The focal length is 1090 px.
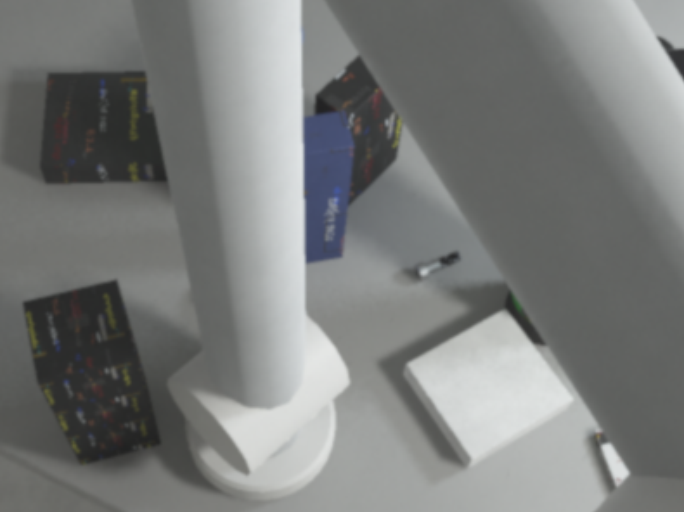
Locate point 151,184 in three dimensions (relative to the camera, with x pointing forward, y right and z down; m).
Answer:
(1.149, -0.200, -0.076)

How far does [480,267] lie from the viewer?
112.0 centimetres

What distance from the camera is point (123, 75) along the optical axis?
1174 millimetres

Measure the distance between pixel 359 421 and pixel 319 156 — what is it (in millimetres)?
261

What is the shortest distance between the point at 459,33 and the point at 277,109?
0.821 ft

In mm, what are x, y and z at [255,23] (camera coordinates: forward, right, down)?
(491, -39, -104)

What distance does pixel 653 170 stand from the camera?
0.315m

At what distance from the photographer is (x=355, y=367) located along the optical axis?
1060 mm

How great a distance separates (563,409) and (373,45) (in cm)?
76.5

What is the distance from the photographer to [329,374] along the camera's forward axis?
902 mm

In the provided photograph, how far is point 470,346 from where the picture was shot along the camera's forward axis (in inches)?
41.20

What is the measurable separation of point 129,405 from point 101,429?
0.048 meters

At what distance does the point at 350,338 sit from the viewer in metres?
1.075

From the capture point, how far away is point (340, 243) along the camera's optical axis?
1.088 metres

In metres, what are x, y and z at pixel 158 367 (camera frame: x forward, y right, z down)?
(1.050, -0.177, 0.108)

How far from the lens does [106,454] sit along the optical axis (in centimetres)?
99.3
